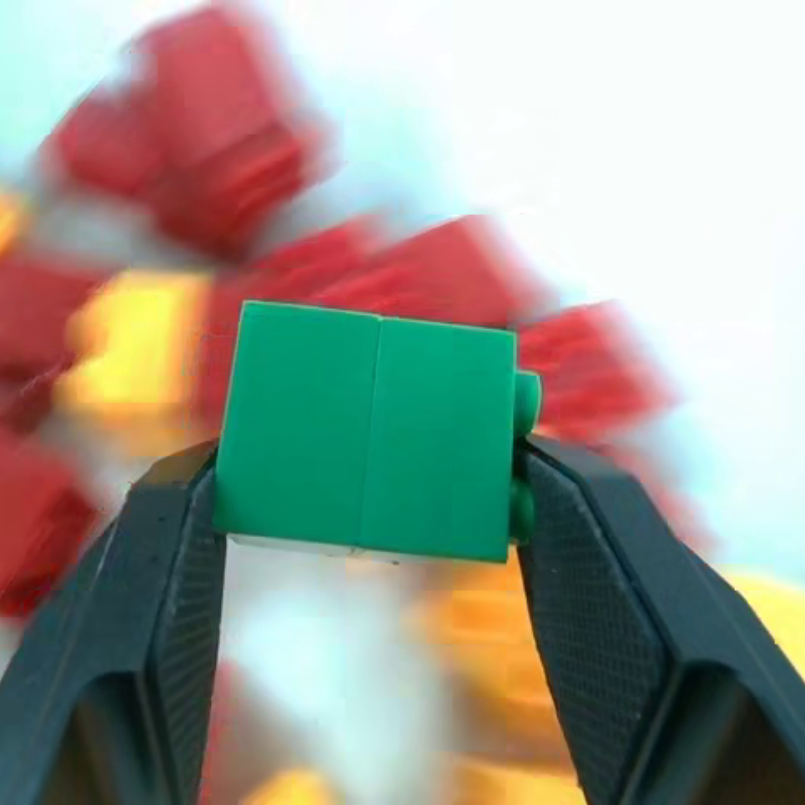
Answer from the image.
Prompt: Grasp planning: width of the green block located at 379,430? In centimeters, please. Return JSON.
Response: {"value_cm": 3.8}

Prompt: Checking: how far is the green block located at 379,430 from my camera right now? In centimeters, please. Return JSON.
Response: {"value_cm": 8.7}

